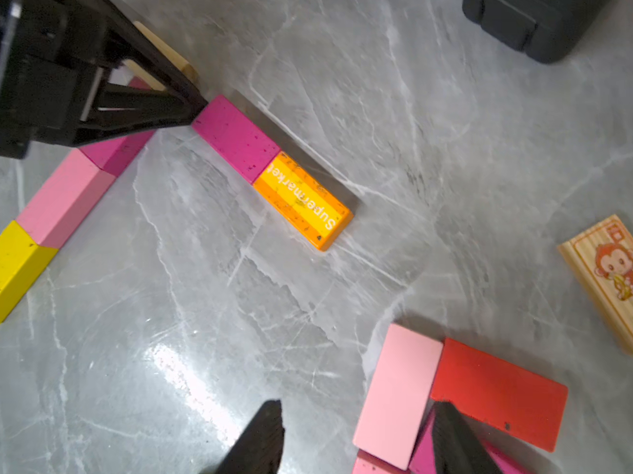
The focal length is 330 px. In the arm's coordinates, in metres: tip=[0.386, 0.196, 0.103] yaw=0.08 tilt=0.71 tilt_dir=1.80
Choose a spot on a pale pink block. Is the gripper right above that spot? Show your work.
Pale pink block: pixel (394, 387)
Where the gripper would land: (378, 375)
Offset right in the picture ≈ 0.009 m
Offset up in the picture ≈ -0.006 m
Picture right, in the arm's axes = (cos(yaw), sin(yaw)) = (cos(0.08), sin(0.08)) = (0.997, 0.080)
Picture up, in the arm's axes = (-sin(yaw), cos(yaw)) = (-0.080, 0.997)
Move = offset right · picture right + offset up · picture up = 0.009 · (0.997, 0.080) + (-0.006) · (-0.080, 0.997) = (0.009, -0.005) m
New position = tip + move = (0.386, 0.196) + (0.009, -0.005) = (0.395, 0.191) m
Distance to move = √(0.009² + (-0.005)²) = 0.010 m
Lined up (within 0.02 m)? 0.010 < 0.02, so yes
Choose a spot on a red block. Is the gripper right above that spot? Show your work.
Red block: pixel (501, 391)
Where the gripper would land: (378, 375)
Offset right in the picture ≈ 0.061 m
Offset up in the picture ≈ -0.005 m
Picture right, in the arm's axes = (cos(yaw), sin(yaw)) = (cos(0.08), sin(0.08)) = (0.997, 0.080)
Picture up, in the arm's axes = (-sin(yaw), cos(yaw)) = (-0.080, 0.997)
Move = offset right · picture right + offset up · picture up = 0.061 · (0.997, 0.080) + (-0.005) · (-0.080, 0.997) = (0.061, 0.000) m
New position = tip + move = (0.386, 0.196) + (0.061, 0.000) = (0.447, 0.196) m
Distance to move = √(0.061² + 0.000²) = 0.061 m
Lined up (within 0.02 m)? 0.061 ≥ 0.02, so no
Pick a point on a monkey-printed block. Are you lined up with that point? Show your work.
Monkey-printed block: pixel (628, 285)
Where the gripper would land: (378, 375)
Offset right in the picture ≈ 0.125 m
Offset up in the picture ≈ 0.043 m
Picture right, in the arm's axes = (cos(yaw), sin(yaw)) = (cos(0.08), sin(0.08)) = (0.997, 0.080)
Picture up, in the arm's axes = (-sin(yaw), cos(yaw)) = (-0.080, 0.997)
Move = offset right · picture right + offset up · picture up = 0.125 · (0.997, 0.080) + 0.043 · (-0.080, 0.997) = (0.121, 0.053) m
New position = tip + move = (0.386, 0.196) + (0.121, 0.053) = (0.507, 0.249) m
Distance to move = √(0.121² + 0.053²) = 0.132 m
Lined up (within 0.02 m)? 0.132 ≥ 0.02, so no
